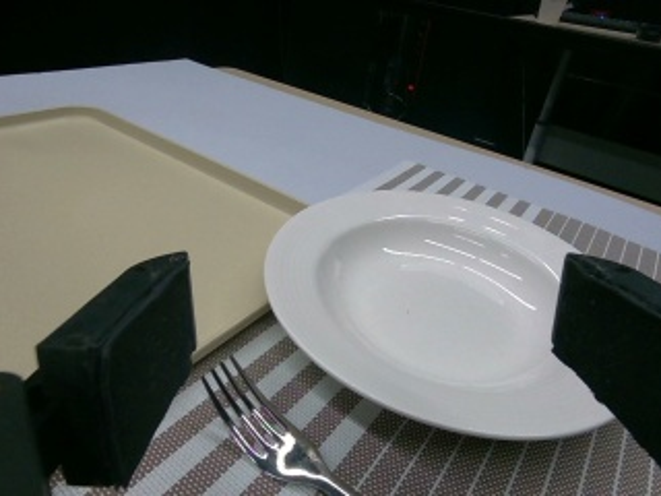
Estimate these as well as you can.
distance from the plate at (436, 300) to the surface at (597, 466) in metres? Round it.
0.12 metres
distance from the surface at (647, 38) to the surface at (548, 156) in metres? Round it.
0.59 metres
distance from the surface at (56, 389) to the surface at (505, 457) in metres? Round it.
0.20 metres
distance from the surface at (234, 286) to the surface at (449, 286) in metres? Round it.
0.14 metres
